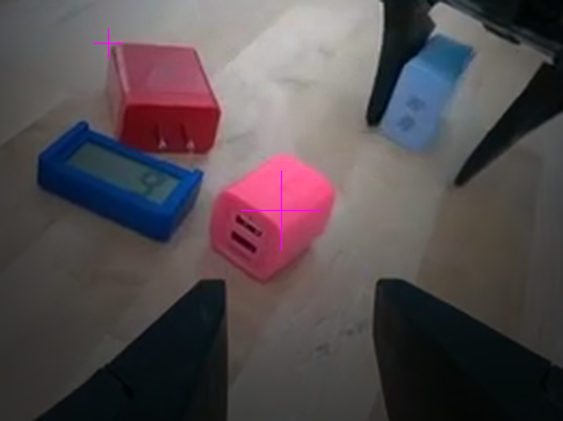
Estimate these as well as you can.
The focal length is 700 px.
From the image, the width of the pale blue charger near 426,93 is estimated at 0.029 m.
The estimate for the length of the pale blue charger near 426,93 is 0.065 m.
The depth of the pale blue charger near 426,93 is 0.364 m.
